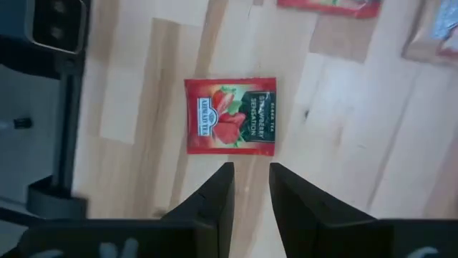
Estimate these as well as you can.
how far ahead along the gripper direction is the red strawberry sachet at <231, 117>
Close to 9.0 centimetres.
